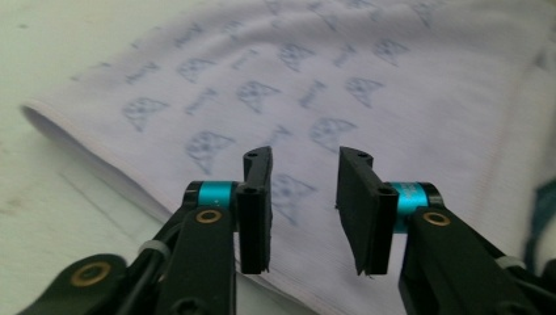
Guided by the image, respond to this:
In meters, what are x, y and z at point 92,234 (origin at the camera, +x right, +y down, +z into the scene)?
(-0.102, 0.042, 0.156)

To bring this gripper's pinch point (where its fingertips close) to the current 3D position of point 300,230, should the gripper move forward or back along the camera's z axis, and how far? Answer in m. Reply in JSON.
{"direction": "forward", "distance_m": 0.042}

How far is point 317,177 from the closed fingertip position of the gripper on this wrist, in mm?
62

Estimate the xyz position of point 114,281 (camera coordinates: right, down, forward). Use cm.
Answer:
(-3.1, 2.3, 5.3)

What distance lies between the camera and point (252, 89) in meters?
0.216

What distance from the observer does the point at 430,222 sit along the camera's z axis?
7.0cm

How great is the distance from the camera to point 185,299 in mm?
48

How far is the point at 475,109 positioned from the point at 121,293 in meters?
0.248

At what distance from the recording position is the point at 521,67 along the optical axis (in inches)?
9.43

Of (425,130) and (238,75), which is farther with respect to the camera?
(238,75)

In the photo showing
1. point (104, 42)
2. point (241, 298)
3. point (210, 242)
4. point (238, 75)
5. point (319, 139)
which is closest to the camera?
point (210, 242)

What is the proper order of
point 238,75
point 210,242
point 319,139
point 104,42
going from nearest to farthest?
1. point 210,242
2. point 319,139
3. point 238,75
4. point 104,42

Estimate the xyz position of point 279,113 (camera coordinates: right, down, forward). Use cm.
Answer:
(0.1, -3.1, 20.4)

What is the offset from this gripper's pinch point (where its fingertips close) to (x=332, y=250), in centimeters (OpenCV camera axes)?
(1.8, 4.0, 3.1)

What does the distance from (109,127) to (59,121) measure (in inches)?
1.16

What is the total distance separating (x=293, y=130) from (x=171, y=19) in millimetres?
161

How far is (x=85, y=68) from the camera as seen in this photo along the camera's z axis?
0.754 feet

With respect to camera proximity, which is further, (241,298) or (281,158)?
(281,158)

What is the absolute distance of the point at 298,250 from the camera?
0.144m

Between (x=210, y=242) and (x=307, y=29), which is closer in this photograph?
(x=210, y=242)

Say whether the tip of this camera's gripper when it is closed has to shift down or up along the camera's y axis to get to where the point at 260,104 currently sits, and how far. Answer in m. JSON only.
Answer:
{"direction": "up", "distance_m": 0.046}

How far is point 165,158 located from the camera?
181 mm

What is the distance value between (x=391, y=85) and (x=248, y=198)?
0.617 feet

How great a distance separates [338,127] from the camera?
0.197 meters

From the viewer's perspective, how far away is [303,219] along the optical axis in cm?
16.0

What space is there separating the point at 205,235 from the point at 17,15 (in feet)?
1.144

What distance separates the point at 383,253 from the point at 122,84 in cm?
21.7
